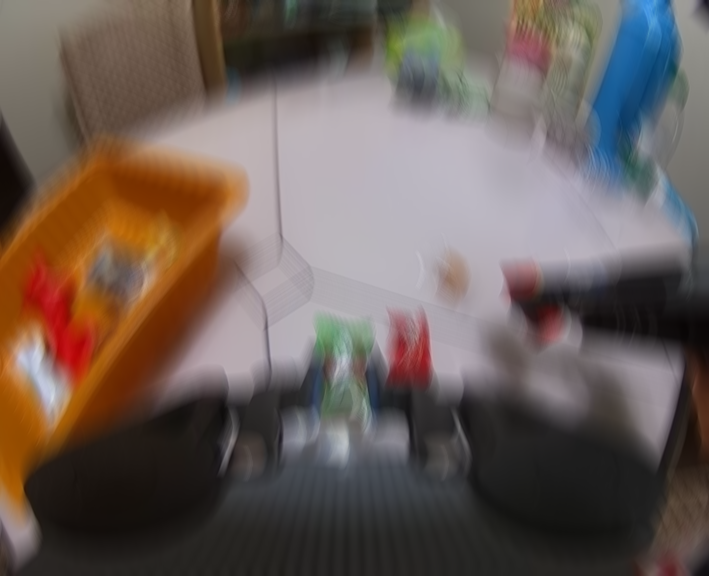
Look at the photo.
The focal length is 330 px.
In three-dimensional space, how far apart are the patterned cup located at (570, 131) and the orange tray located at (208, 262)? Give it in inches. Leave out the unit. 19.6
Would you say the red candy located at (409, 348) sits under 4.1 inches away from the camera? no
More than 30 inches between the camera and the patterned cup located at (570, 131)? no
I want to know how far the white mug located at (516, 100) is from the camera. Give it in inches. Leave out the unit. 15.6
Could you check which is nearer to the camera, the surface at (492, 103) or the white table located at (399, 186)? white table located at (399, 186)
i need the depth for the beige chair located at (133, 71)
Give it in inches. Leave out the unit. 26.9
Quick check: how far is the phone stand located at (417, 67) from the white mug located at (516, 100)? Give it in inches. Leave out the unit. 6.4
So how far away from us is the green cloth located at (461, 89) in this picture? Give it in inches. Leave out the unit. 17.8
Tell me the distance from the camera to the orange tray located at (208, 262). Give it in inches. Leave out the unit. 9.5
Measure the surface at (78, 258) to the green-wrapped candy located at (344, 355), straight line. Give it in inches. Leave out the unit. 11.6
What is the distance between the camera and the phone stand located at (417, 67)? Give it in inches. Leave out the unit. 16.9
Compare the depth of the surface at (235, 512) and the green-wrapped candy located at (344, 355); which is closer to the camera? surface at (235, 512)
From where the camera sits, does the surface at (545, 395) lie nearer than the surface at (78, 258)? yes
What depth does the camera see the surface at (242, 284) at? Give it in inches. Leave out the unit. 9.9
